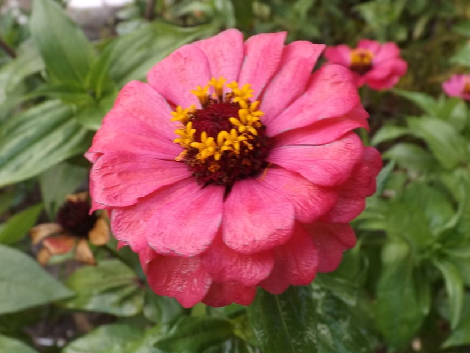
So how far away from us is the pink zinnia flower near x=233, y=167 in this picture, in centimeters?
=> 14.2 cm
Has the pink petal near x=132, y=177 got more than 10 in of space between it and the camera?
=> No
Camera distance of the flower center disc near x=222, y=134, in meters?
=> 0.139 m
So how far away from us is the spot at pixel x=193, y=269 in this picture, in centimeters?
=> 12.7 cm
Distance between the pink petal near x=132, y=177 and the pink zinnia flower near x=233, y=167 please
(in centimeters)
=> 2.5 cm
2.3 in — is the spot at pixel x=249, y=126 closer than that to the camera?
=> No
